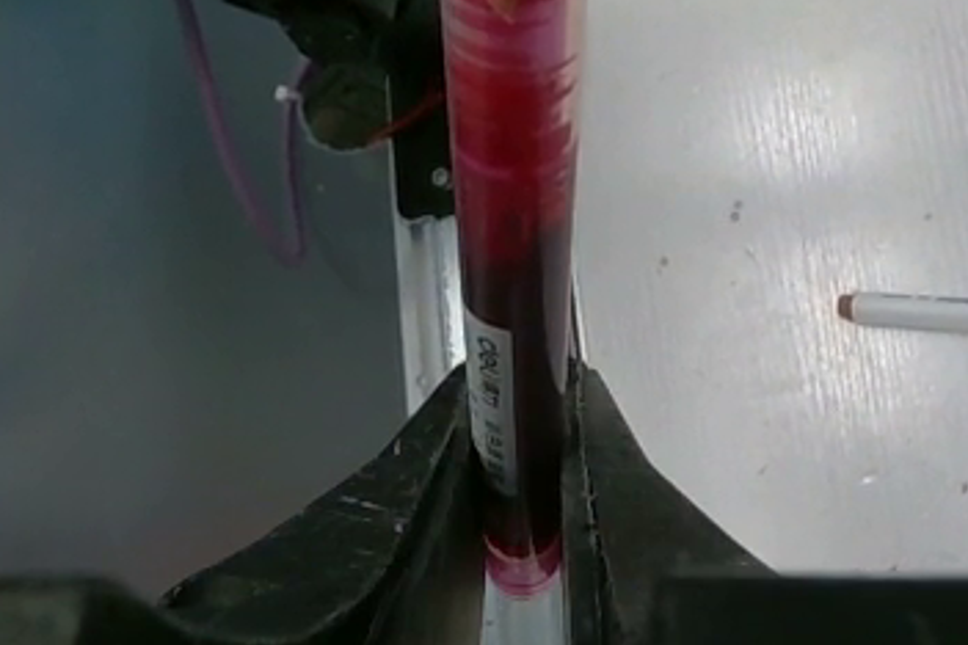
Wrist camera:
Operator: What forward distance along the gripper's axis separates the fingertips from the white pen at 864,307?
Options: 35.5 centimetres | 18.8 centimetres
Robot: 18.8 centimetres
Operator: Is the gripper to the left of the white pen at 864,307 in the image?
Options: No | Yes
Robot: Yes
